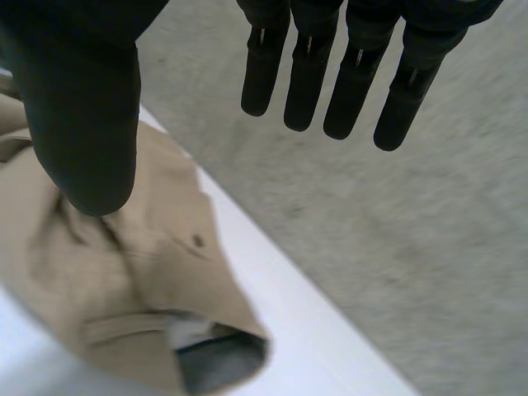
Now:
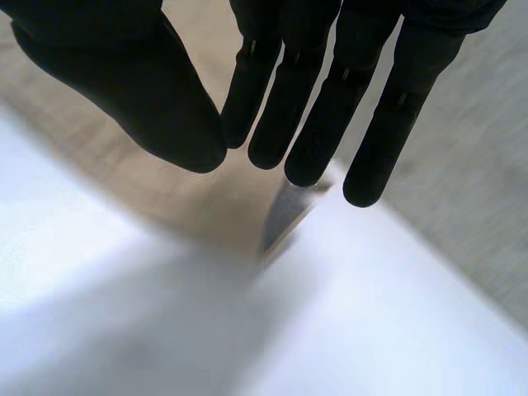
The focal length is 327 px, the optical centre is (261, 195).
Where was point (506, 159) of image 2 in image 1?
[371, 210]
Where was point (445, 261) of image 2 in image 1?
[325, 298]
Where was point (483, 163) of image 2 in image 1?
[353, 212]
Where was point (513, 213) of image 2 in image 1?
[376, 256]
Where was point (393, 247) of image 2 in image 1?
[277, 291]
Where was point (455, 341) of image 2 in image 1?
[324, 379]
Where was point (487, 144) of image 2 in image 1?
[356, 196]
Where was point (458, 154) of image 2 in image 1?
[334, 203]
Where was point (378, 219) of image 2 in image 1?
[265, 262]
